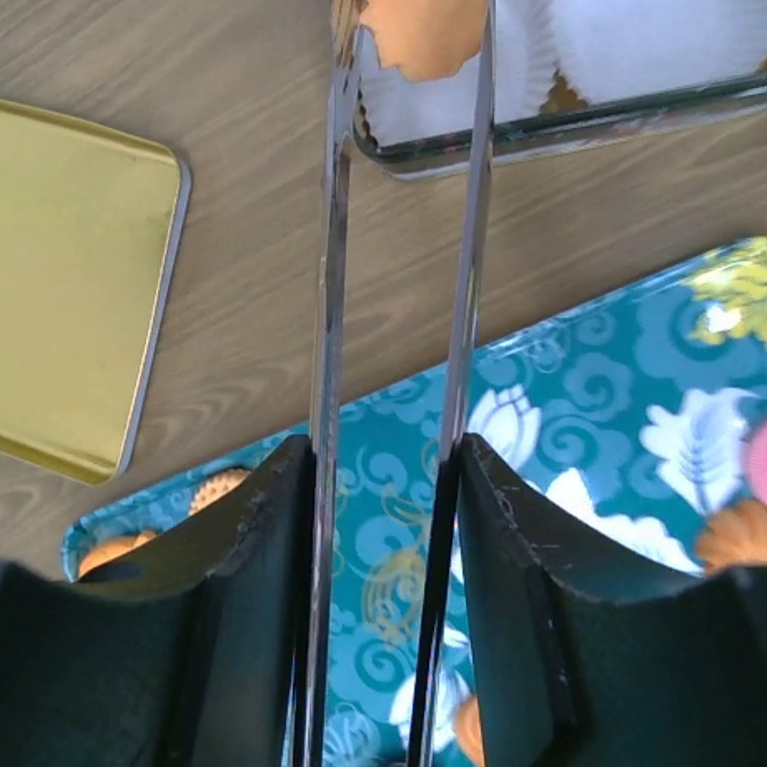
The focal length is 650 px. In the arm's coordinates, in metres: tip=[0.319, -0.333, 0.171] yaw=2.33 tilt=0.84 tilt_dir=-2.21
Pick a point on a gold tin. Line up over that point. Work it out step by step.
Gold tin: pixel (22, 225)
Going straight down, the gripper lands at: (452, 392)
Gap right in the image ≈ -0.225 m
Gap up in the image ≈ 0.085 m
Image right, in the arm's axes = (cos(yaw), sin(yaw)) = (cos(2.33), sin(2.33)) = (-0.688, 0.725)
Image up, in the arm's axes = (-sin(yaw), cos(yaw)) = (-0.725, -0.688)
Move = gap right × image right + gap up × image up = -0.225 × (-0.688, 0.725) + 0.085 × (-0.725, -0.688) = (0.093, -0.222) m
Goal = tip + move = (0.319, -0.333) + (0.093, -0.222) = (0.412, -0.555) m
Distance to move = √(0.093² + (-0.222)²) = 0.241 m
Lined up to begin with (within 0.02 m)? 0.241 ≥ 0.02, so no
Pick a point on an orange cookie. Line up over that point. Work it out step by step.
Orange cookie: pixel (746, 533)
Going straight down, the gripper lands at: (452, 392)
Gap right in the image ≈ 0.123 m
Gap up in the image ≈ -0.059 m
Image right, in the arm's axes = (cos(yaw), sin(yaw)) = (cos(2.33), sin(2.33)) = (-0.688, 0.725)
Image up, in the arm's axes = (-sin(yaw), cos(yaw)) = (-0.725, -0.688)
Move = gap right × image right + gap up × image up = 0.123 × (-0.688, 0.725) + (-0.059) × (-0.725, -0.688) = (-0.042, 0.130) m
Goal = tip + move = (0.319, -0.333) + (-0.042, 0.130) = (0.277, -0.203) m
Distance to move = √((-0.042)² + 0.130²) = 0.137 m
Lined up to begin with (within 0.02 m)? 0.137 ≥ 0.02, so no
